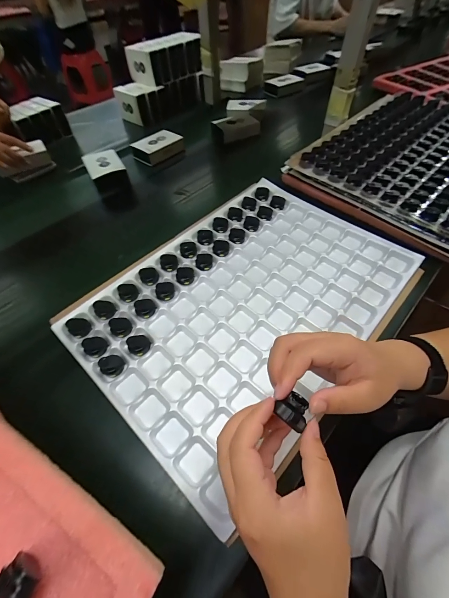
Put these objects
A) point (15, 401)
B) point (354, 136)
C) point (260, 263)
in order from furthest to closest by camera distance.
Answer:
point (354, 136) > point (260, 263) > point (15, 401)

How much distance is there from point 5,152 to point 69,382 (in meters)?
0.569

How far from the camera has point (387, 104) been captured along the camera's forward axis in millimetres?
705

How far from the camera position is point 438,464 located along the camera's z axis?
0.247m

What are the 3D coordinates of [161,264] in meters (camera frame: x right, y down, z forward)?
(-0.109, -0.060, 0.478)

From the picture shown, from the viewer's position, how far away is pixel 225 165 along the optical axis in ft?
2.646

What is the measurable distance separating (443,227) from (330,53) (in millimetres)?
1133

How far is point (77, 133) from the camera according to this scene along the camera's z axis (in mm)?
864

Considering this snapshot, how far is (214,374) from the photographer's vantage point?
379 millimetres

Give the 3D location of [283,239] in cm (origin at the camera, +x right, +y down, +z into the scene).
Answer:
(11.2, -11.4, 52.5)

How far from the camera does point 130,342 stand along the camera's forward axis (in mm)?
389

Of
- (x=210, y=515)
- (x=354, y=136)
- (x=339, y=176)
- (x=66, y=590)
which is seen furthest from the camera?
(x=354, y=136)

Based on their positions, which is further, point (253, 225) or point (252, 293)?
point (253, 225)

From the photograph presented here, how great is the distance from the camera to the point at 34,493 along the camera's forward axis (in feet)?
0.651

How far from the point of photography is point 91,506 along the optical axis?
197 millimetres

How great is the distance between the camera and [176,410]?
345 mm

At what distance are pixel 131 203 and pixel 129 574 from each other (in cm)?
65.8

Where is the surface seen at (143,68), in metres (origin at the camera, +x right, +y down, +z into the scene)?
(-0.243, -0.697, 0.826)

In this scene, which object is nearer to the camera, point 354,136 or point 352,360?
point 352,360

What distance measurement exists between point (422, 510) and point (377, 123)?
2.476 feet

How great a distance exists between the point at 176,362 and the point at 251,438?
21.0cm

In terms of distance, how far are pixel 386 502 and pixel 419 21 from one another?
198.5 centimetres

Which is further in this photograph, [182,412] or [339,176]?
[339,176]
